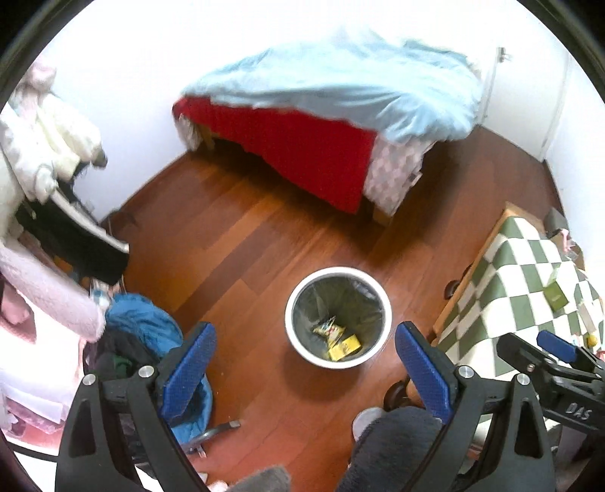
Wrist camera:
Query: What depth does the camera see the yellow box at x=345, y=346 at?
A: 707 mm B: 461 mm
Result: A
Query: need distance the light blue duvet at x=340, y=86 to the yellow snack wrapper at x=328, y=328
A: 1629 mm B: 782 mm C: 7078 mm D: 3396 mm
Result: B
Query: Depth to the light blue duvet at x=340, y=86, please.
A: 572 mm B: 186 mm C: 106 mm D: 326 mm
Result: A
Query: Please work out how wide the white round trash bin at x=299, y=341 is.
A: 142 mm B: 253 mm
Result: B
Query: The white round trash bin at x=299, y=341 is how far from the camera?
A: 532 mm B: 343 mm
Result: A
